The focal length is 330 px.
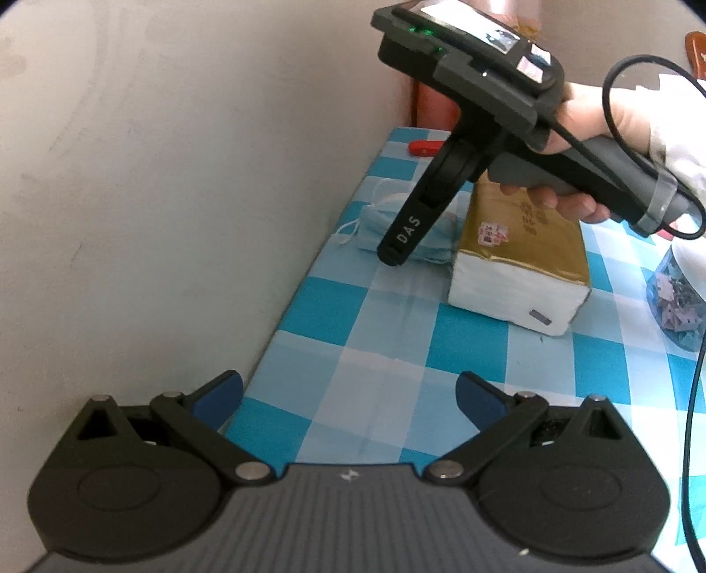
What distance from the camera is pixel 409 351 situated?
8.58 inches

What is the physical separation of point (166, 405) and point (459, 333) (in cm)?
19.3

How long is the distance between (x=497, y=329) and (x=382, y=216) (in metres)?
0.125

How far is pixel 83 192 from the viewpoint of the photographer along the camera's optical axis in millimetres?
75

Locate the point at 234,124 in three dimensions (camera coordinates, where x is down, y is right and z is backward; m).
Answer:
(-0.085, -0.057, -0.140)

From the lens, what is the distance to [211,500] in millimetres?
46

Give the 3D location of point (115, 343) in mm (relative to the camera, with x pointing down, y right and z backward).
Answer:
(18, -90, -102)

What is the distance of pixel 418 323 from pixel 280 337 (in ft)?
0.324

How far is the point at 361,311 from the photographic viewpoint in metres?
0.243

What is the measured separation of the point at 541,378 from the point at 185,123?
0.824 ft

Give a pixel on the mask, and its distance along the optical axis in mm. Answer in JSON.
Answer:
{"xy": [375, 221], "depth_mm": 259}

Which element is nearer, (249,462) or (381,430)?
(249,462)

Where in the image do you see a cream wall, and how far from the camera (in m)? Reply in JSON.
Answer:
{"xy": [177, 176], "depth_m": 0.116}

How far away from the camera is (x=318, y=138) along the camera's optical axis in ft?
0.771

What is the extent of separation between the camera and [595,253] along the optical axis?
0.890 feet

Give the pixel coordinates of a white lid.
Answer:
(693, 262)

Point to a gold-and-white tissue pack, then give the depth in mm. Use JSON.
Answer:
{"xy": [521, 260], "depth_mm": 185}

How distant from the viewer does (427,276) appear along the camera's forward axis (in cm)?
26.1

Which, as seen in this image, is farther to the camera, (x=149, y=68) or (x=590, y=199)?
(x=590, y=199)

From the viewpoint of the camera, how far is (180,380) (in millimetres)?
145

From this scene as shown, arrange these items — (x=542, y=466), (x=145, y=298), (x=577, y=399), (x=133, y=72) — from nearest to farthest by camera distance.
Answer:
(x=542, y=466) < (x=133, y=72) < (x=145, y=298) < (x=577, y=399)
